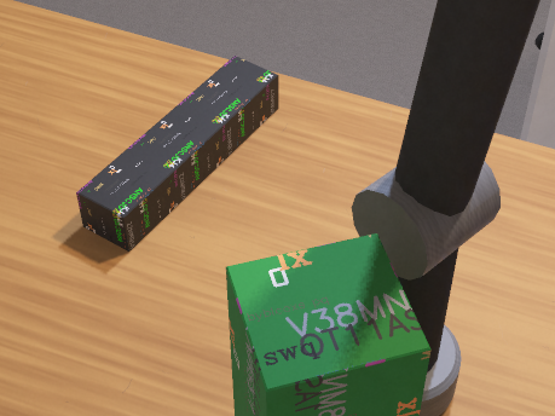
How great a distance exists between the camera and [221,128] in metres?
0.765

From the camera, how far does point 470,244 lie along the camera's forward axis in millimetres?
732

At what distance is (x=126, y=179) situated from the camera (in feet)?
2.382

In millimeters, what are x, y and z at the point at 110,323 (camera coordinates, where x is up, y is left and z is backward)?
(-76, 109, -688)

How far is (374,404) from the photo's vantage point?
0.449 metres

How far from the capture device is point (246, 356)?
456 mm

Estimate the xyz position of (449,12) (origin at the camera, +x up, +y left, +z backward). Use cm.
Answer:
(8.0, -7.0, -41.6)

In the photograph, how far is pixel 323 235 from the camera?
73.9 cm

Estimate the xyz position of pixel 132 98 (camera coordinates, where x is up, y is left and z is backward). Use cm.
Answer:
(8.8, 11.6, -84.0)

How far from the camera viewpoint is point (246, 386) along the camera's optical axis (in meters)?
0.478

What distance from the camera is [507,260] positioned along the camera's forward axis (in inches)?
28.41

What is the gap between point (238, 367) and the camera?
0.490 meters
